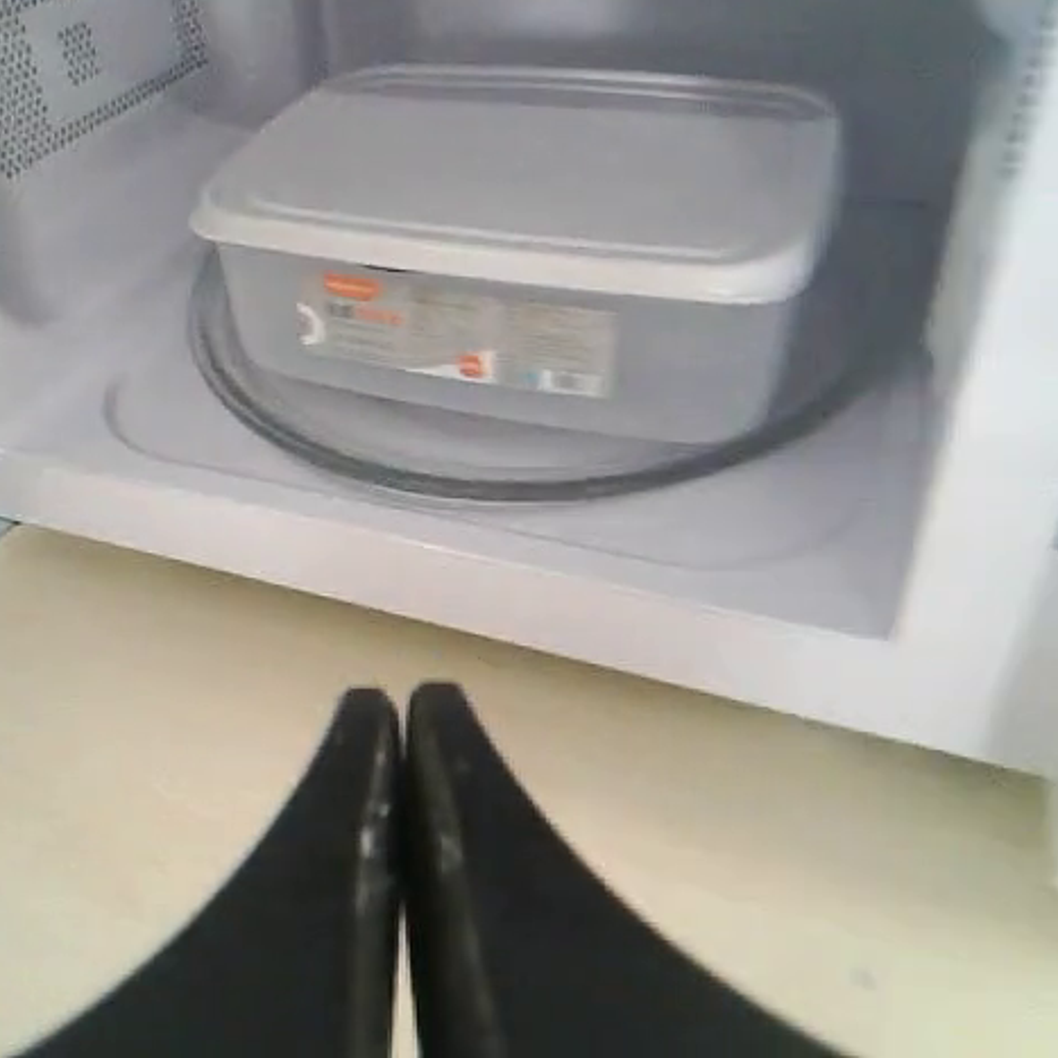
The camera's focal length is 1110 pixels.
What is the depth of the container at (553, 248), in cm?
31.9
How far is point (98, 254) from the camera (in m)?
0.413
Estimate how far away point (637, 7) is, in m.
0.493
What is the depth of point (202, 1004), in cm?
6.4
